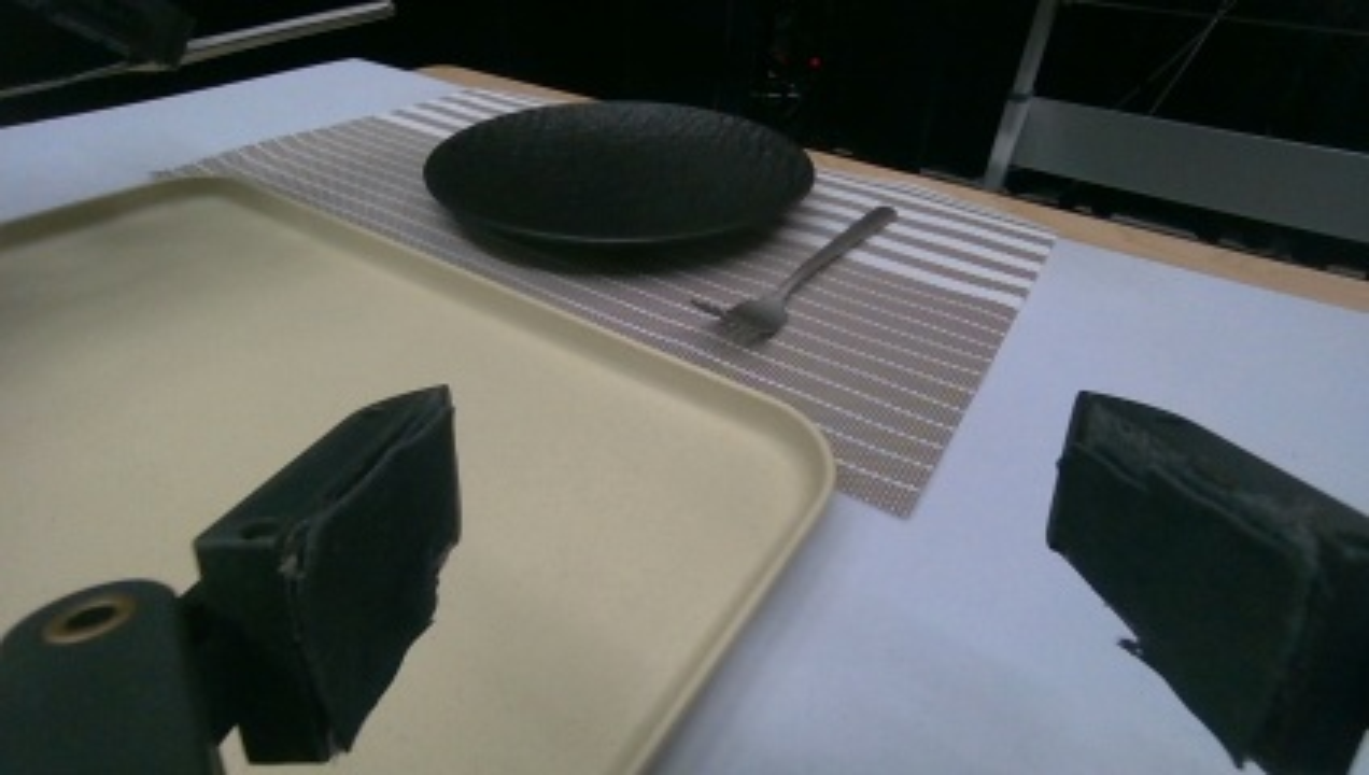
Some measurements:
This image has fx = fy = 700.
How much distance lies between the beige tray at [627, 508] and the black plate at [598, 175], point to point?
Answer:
24.7 centimeters.
